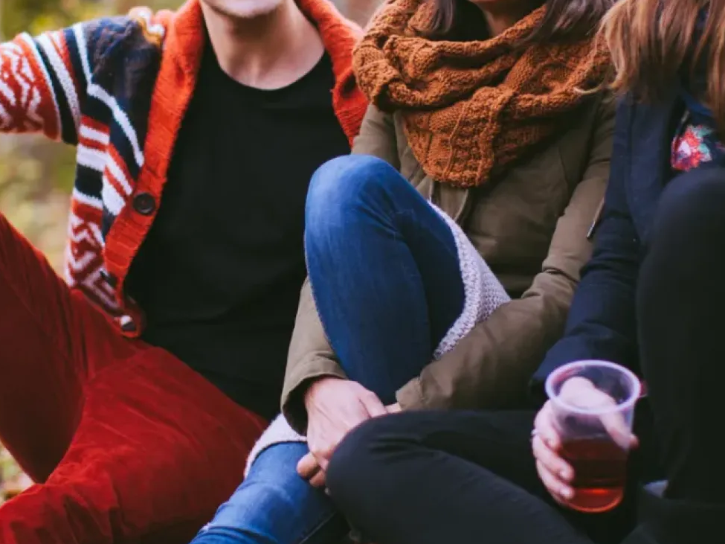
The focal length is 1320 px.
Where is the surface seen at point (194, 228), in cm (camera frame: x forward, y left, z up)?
(311, 40, 10)

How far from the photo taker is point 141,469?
8.91 feet

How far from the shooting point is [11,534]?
2.51 meters

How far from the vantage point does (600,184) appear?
2.67m

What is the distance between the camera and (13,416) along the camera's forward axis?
3.02 metres

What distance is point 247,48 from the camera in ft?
10.4

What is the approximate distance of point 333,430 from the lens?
248 cm

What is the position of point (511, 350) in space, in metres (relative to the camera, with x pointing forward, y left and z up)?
(2.49, -0.28, -0.15)

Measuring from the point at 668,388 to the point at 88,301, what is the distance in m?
1.65

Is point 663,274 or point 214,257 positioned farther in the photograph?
point 214,257

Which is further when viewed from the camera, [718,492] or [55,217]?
[55,217]

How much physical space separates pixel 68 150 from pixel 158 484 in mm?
6441

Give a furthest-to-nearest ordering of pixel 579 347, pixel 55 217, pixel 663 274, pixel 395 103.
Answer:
1. pixel 55 217
2. pixel 395 103
3. pixel 579 347
4. pixel 663 274

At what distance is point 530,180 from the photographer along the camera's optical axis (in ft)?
9.03

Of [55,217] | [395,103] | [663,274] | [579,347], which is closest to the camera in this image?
[663,274]

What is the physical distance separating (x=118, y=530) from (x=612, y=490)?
1.03 m

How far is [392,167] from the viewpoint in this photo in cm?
266

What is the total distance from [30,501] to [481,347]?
3.03 feet

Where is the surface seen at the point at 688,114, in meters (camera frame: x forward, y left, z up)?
(2.33, -0.57, 0.27)

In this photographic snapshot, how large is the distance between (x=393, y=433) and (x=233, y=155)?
3.48 feet

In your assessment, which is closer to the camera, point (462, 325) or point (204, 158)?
point (462, 325)

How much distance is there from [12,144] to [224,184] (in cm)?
627

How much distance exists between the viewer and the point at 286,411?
8.63 ft
